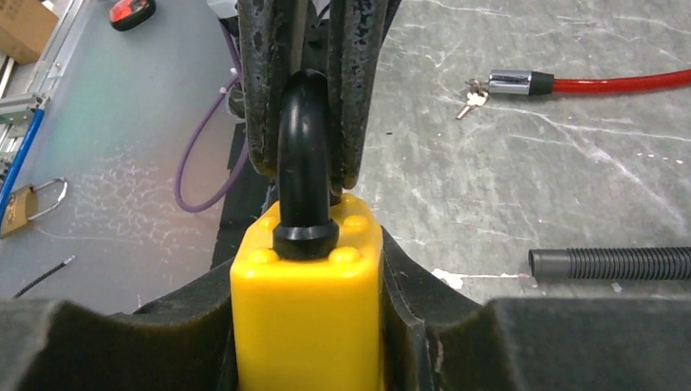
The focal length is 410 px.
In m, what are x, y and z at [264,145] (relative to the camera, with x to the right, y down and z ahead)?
(-0.014, -0.009, 0.070)

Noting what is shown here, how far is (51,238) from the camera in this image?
0.54 m

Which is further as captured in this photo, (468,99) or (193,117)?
(193,117)

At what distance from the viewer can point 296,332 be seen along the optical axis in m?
0.07

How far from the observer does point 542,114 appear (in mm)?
410

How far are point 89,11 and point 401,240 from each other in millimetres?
750

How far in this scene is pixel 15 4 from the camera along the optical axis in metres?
2.22

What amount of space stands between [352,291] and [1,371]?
45 millimetres

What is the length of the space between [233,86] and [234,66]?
0.04 m

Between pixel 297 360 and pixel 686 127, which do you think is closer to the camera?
pixel 297 360

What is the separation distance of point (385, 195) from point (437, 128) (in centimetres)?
9.2

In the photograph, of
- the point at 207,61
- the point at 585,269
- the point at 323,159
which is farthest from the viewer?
the point at 207,61

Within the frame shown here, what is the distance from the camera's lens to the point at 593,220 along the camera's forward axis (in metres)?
0.36

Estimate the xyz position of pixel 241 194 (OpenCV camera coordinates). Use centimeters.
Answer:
(-11.9, -0.2, 47.2)

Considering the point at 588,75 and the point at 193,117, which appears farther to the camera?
the point at 193,117

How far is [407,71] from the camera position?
0.48m

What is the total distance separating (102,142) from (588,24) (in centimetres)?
64.1

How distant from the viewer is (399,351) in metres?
0.08

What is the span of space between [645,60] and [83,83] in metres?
0.78

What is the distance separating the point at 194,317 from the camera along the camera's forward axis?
67mm

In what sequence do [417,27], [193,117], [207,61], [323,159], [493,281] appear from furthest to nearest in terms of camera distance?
[207,61], [193,117], [417,27], [493,281], [323,159]

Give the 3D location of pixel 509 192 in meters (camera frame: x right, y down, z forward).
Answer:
(0.154, -0.003, 0.388)

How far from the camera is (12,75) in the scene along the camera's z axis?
2.33m
